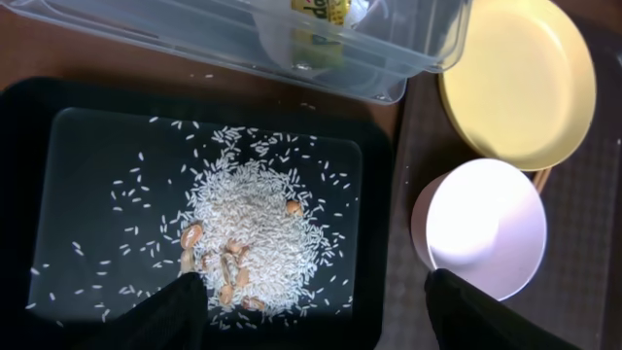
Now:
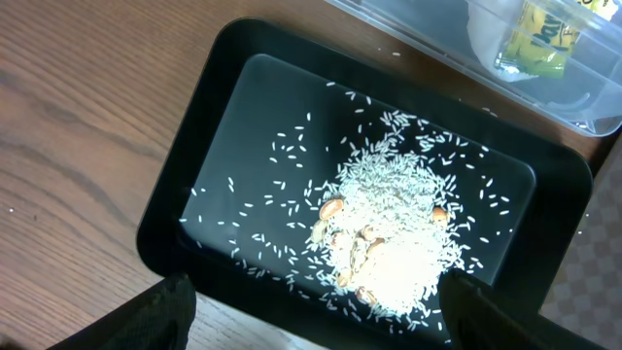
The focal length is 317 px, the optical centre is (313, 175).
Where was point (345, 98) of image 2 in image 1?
[172, 129]
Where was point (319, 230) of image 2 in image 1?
[187, 260]
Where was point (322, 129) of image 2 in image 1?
[159, 164]
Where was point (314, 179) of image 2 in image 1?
[166, 213]
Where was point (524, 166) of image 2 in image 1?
[349, 143]
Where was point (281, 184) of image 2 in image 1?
[133, 229]
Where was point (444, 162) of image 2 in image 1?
[283, 160]
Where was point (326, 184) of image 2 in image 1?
[179, 214]
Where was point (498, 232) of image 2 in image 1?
[347, 204]
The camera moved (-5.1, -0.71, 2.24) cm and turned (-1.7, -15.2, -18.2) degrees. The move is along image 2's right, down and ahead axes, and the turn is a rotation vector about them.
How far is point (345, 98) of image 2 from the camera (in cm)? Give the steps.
Same point in image 1: (172, 129)
Lens distortion: small
Corrected for the turn = (172, 129) rotated by (1.7, 15.2, 18.2) degrees = (283, 97)
Shift in x = 283 - 345 = -62 px
Pixels from centre = 283 - 313 = -30 px
Depth = (focal length * move right - pixels from centre * move ahead) / shift = (317 * (-5.1) - (-30) * 2.24) / (-62) = (-1616.7 - (-67.2)) / (-62) = -1549.5 / (-62) = 25.0 cm
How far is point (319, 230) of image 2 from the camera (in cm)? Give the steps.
Same point in image 1: (187, 260)
Lens distortion: small
Corrected for the turn = (187, 260) rotated by (1.7, 15.2, 18.2) degrees = (259, 217)
Shift in x = 259 - 319 = -60 px
Pixels from centre = 259 - 313 = -54 px
Depth = (focal length * move right - pixels from centre * move ahead) / shift = (317 * (-5.1) - (-54) * 2.24) / (-60) = (-1616.7 - (-120.96)) / (-60) = -1495.74 / (-60) = 24.9 cm
